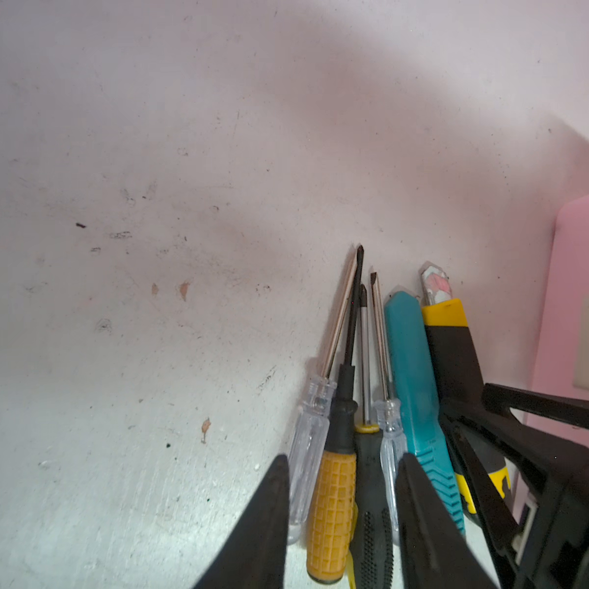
> Is the gap between the gripper fingertips and the yellow-handled screwdriver @ 332,504 larger than 0.1 metres, measured in a straight line?
No.
> If the gripper stays put, does the black-handled screwdriver @ 372,490 need to shift left to align with it?
Yes.
